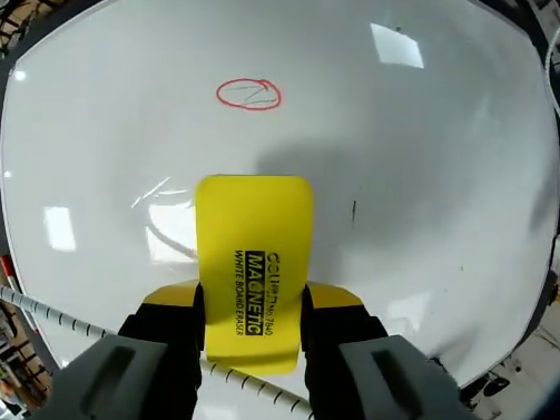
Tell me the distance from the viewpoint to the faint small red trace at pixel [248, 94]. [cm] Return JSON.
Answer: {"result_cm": 15.6}
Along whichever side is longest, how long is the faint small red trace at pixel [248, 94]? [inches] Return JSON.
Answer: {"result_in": 1.8}
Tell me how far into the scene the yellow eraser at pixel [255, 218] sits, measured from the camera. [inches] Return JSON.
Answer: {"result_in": 3.5}
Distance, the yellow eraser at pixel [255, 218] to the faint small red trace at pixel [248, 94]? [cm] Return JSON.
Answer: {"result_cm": 10.1}
